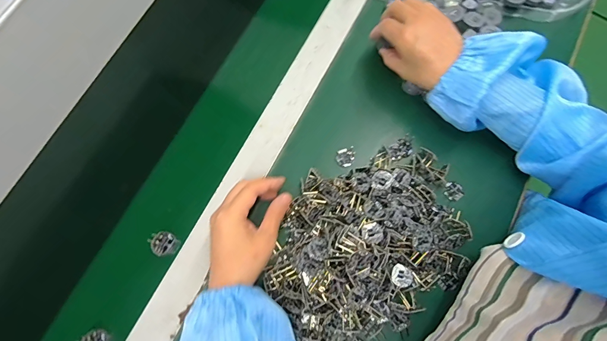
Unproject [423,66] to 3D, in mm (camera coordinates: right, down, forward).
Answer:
(136, -118, 383)

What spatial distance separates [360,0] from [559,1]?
284 mm

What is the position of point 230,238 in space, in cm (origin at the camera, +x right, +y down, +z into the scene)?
(-7.4, 6.9, 34.3)

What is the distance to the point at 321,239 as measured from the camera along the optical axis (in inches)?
15.18

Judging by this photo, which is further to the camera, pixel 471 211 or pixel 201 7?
pixel 201 7

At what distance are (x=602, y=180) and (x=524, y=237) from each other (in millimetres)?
94

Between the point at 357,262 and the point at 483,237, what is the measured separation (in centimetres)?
17.8

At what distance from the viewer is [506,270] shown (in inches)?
11.88

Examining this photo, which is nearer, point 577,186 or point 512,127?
point 577,186

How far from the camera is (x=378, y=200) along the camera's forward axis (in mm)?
400

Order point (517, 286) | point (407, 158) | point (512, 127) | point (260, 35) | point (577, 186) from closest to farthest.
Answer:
point (517, 286)
point (577, 186)
point (512, 127)
point (407, 158)
point (260, 35)

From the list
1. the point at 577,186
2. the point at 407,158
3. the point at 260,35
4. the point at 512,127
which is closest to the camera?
the point at 577,186

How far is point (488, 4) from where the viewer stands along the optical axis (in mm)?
491

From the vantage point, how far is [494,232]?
426 millimetres

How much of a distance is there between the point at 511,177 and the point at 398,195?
160 mm

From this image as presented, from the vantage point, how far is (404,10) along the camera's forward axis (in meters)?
0.402

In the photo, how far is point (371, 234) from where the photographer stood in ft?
1.273

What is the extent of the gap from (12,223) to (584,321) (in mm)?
569

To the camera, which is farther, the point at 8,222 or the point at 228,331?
the point at 8,222

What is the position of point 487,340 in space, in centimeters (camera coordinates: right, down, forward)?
(14.7, 13.5, 27.0)

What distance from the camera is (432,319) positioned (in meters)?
0.386

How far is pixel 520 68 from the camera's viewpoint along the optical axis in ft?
1.265

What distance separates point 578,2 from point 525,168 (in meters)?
0.276
